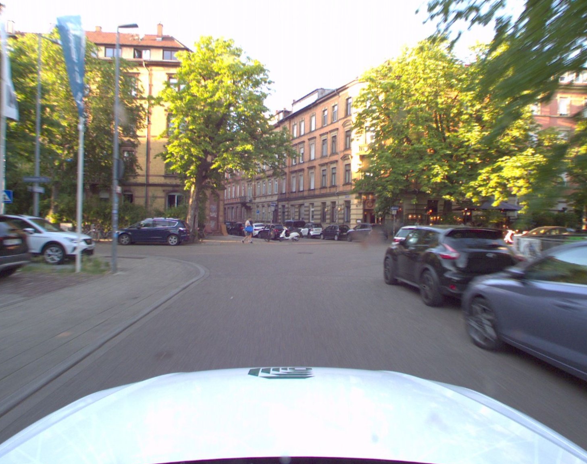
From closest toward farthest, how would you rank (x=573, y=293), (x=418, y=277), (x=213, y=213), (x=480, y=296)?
1. (x=573, y=293)
2. (x=480, y=296)
3. (x=418, y=277)
4. (x=213, y=213)

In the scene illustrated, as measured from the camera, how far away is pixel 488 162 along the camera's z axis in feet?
92.7

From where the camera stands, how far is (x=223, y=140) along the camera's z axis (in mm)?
24420

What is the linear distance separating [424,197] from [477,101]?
35.2m

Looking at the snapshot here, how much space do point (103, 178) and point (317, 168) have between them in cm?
2430

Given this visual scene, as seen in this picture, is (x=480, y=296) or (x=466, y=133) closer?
(x=480, y=296)

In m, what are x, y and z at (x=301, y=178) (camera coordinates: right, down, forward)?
(0.85, -6.65, 49.31)

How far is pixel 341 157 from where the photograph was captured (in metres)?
40.4

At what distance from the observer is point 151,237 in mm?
23186

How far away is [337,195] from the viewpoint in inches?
1624

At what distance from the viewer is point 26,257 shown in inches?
342

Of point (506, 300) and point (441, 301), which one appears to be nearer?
point (506, 300)

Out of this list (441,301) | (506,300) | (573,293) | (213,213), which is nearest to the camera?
(573,293)

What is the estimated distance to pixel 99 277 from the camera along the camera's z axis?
9.67m

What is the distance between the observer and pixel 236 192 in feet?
233

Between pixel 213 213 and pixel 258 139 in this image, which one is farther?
pixel 213 213

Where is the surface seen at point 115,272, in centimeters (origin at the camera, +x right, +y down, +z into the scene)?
(-492, 110, 1050)

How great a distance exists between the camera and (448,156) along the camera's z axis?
32.3 metres

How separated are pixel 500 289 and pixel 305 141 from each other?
148 ft

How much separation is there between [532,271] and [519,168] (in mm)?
24089

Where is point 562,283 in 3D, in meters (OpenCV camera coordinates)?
(2.52, 0.48, 3.84)

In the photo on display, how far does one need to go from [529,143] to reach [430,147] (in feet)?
26.2

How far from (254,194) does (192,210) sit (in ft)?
123
